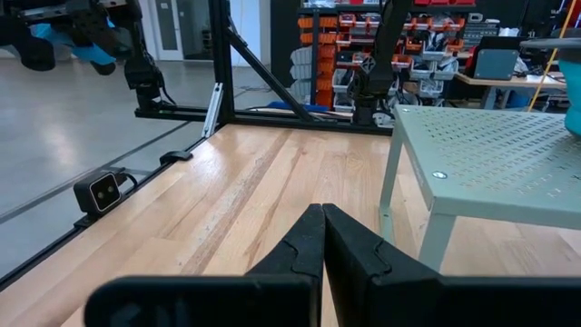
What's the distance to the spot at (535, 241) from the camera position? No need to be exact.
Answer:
37 centimeters
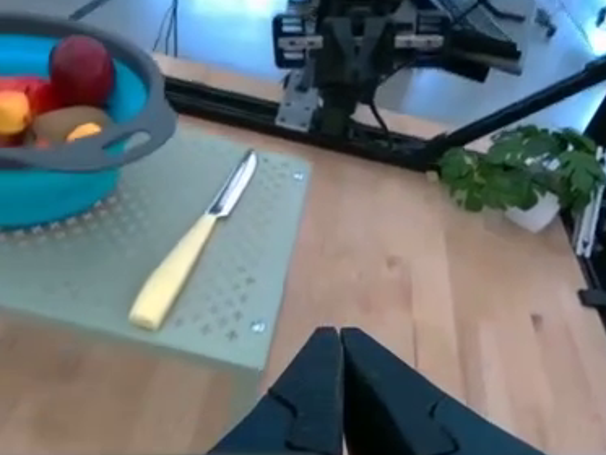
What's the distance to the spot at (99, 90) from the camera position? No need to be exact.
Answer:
38 centimeters
